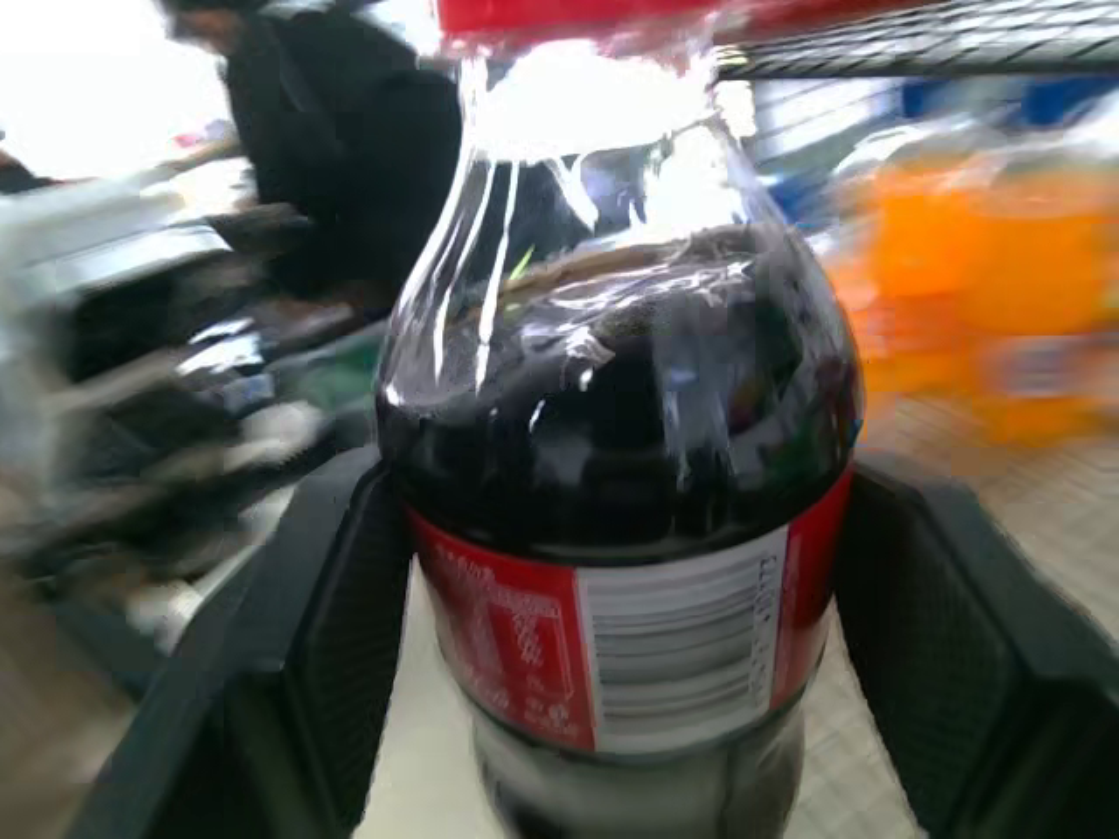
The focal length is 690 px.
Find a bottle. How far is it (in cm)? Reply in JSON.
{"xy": [661, 621], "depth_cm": 6.8}
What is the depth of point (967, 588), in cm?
6.3
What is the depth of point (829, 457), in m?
0.070
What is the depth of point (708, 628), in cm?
6.9
